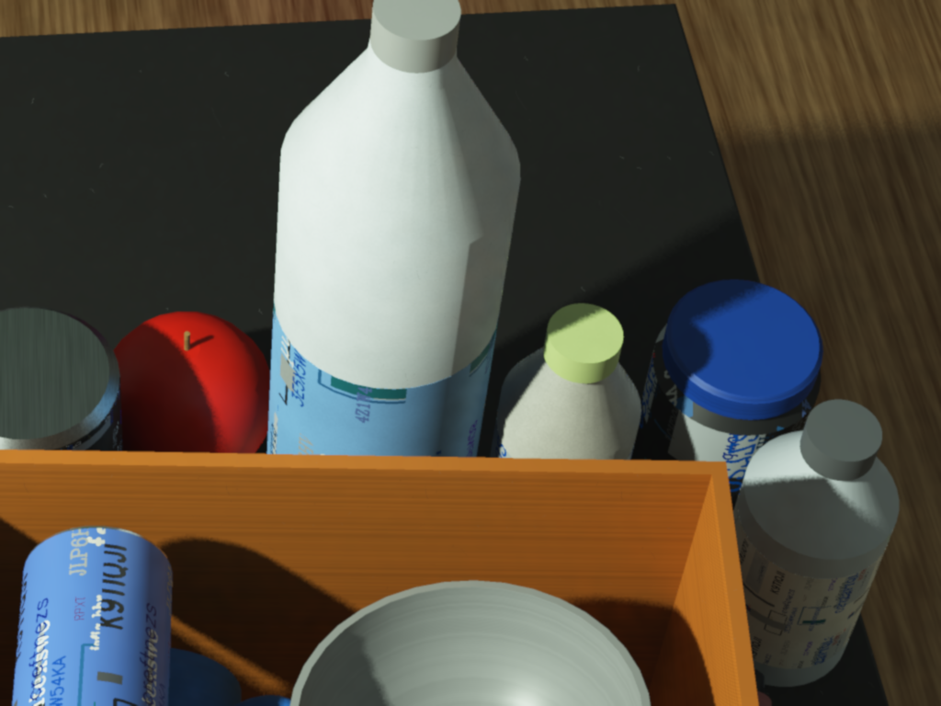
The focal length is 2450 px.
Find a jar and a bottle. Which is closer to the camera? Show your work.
Jar: pixel (729, 377), depth: about 100.3 cm
Bottle: pixel (391, 250), depth: about 86.6 cm
Comparison: 86.6 < 100.3
Closer: bottle
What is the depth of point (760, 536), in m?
0.976
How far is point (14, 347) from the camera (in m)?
0.979
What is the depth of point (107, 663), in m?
0.824
